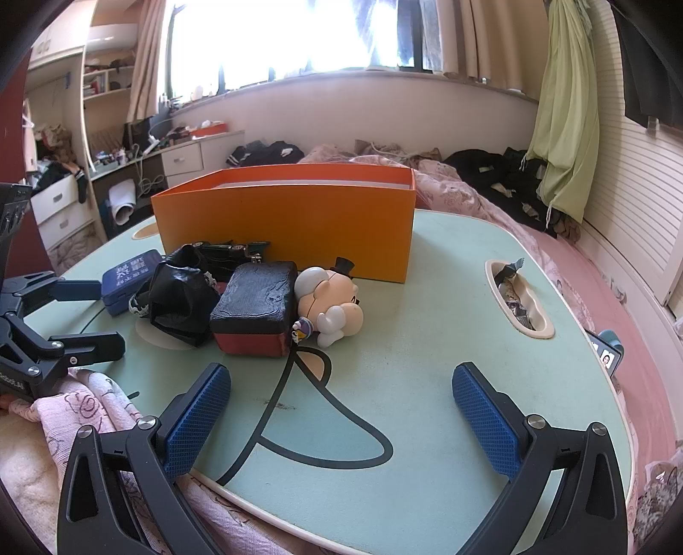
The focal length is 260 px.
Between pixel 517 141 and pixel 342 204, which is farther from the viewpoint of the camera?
pixel 517 141

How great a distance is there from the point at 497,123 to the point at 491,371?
1.474 meters

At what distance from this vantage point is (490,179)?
1.020 m

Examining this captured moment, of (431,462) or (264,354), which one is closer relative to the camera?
(431,462)

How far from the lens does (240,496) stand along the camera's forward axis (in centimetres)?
6.8

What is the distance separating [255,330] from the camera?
11.2 cm

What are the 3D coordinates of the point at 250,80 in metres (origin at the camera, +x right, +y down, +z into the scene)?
(-0.606, -1.399, 1.261)

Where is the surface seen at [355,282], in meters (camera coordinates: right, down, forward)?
(0.010, -0.005, 0.187)

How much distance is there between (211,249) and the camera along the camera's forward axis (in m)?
0.174

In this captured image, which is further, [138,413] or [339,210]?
[339,210]

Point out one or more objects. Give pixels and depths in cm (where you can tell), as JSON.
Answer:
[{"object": "pink blanket", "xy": [86, 410]}, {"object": "black-and-red block", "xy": [256, 308], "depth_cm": 11.7}]

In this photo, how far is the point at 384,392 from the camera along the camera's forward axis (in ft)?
0.368

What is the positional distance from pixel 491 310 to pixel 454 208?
59.3cm

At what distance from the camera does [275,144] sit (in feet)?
4.434

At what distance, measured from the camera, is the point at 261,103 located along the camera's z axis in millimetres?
1294

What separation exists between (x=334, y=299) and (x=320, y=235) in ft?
0.214

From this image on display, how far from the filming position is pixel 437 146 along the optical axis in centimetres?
118.3

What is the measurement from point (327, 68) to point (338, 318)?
5.440 ft
